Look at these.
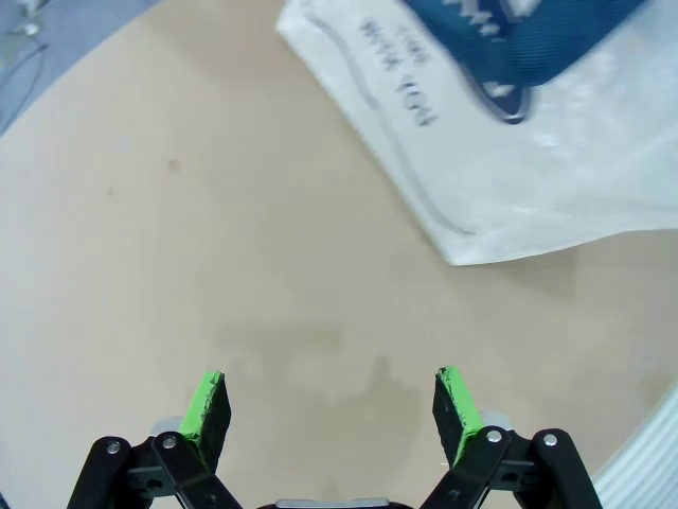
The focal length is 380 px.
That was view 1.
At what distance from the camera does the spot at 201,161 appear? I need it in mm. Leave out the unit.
274
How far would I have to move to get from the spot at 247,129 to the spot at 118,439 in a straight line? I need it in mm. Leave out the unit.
246
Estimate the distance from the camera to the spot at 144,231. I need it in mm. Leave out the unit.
269
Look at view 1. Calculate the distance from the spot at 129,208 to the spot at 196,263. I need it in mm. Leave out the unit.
79
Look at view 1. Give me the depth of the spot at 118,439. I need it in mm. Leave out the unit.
89
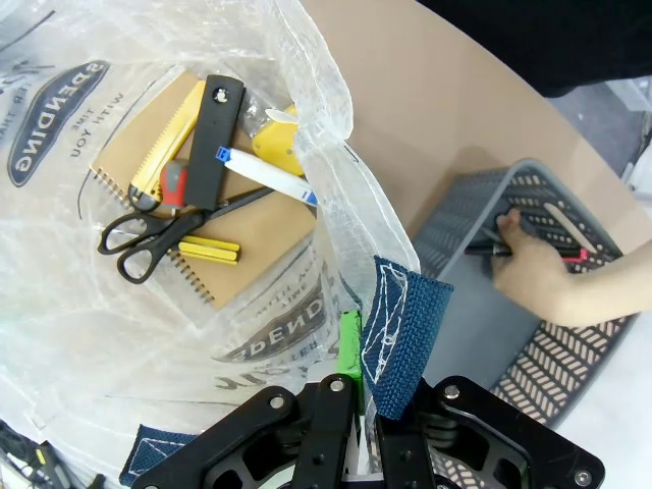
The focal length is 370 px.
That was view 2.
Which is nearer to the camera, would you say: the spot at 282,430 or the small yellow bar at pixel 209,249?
spot at 282,430
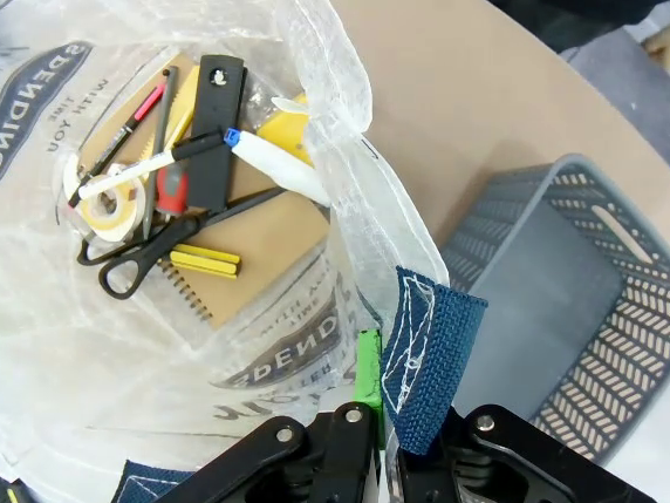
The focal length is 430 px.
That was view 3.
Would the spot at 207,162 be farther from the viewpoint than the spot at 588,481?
Yes.
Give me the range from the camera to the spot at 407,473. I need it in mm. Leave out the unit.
82
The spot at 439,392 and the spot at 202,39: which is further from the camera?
spot at 202,39
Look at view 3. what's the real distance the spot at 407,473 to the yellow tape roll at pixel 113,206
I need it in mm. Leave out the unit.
236
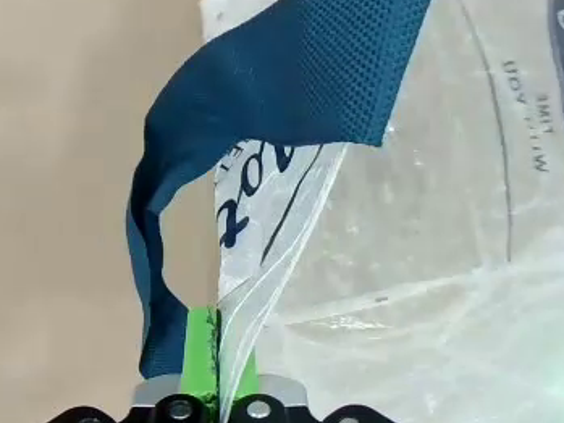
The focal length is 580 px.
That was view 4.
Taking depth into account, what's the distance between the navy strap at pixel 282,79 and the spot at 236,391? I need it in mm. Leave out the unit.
64
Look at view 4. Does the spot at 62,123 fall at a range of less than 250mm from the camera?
No.
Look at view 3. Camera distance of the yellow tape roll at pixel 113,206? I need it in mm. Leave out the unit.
243
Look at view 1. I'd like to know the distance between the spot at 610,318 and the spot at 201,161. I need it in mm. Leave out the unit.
344
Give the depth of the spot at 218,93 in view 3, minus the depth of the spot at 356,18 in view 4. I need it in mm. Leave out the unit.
124
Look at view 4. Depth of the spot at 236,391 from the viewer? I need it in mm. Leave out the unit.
114
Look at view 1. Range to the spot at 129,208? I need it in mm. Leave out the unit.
272
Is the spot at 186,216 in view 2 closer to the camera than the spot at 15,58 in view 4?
Yes.
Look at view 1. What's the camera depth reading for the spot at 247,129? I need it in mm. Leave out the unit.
276
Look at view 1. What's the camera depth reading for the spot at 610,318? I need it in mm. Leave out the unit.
251
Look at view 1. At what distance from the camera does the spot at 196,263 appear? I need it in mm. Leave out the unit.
265
